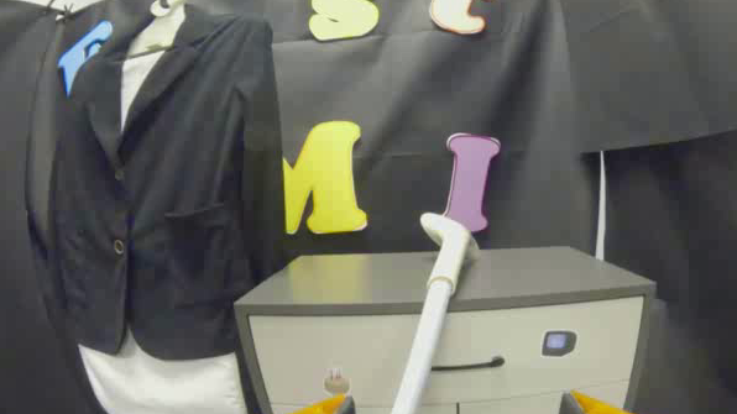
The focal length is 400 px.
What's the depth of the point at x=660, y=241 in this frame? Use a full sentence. The point at x=660, y=241 appears at a camera distance of 77.9 cm.
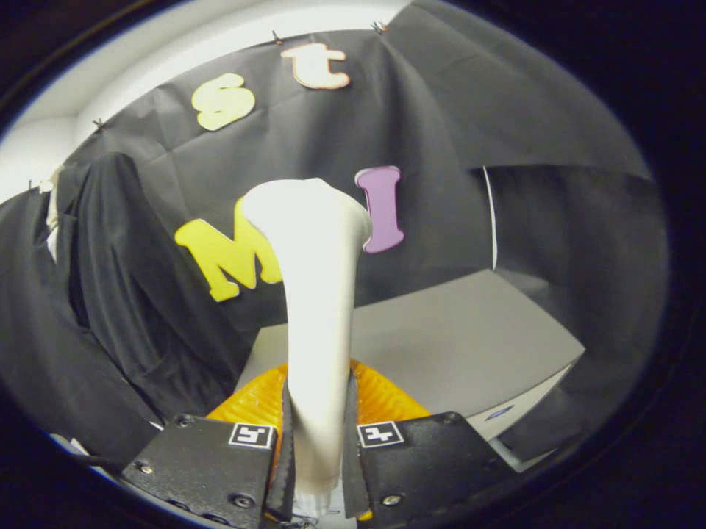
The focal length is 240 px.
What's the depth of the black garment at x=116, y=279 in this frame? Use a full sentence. The black garment at x=116, y=279 appears at a camera distance of 21.0 cm.
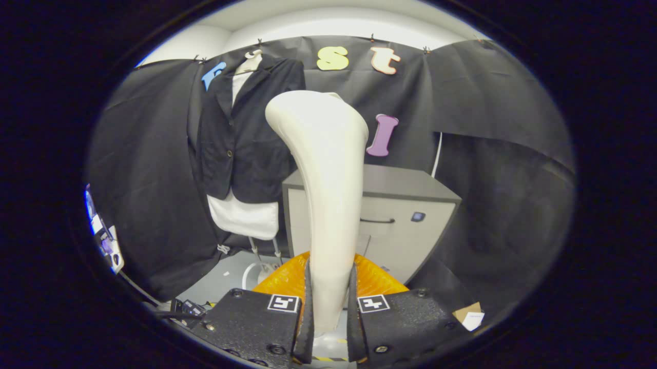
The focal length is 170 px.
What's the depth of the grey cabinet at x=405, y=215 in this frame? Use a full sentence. The grey cabinet at x=405, y=215 appears at a camera distance of 45.4 cm.
